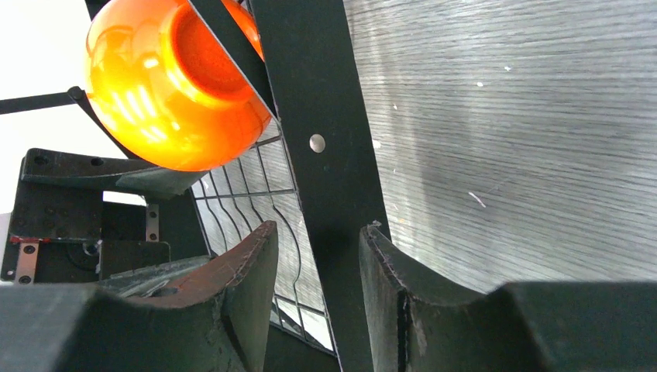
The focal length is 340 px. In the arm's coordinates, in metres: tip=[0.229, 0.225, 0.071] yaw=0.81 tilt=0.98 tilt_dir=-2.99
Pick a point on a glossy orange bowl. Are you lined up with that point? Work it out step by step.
Glossy orange bowl: pixel (179, 108)
Spot straight below the gripper: (401, 199)
Error right in the picture ≈ -0.067 m
Error up in the picture ≈ 0.051 m
Picture right, in the arm's axes = (cos(yaw), sin(yaw)) = (cos(0.81), sin(0.81)) = (0.689, 0.724)
Picture up, in the arm's axes = (-sin(yaw), cos(yaw)) = (-0.724, 0.689)
Move = error right · picture right + error up · picture up = -0.067 · (0.689, 0.724) + 0.051 · (-0.724, 0.689) = (-0.083, -0.013) m
New position = tip + move = (0.229, 0.225) + (-0.083, -0.013) = (0.146, 0.212) m
Distance to move = √((-0.083)² + (-0.013)²) = 0.084 m
Lined up (within 0.02 m)? 0.084 ≥ 0.02, so no
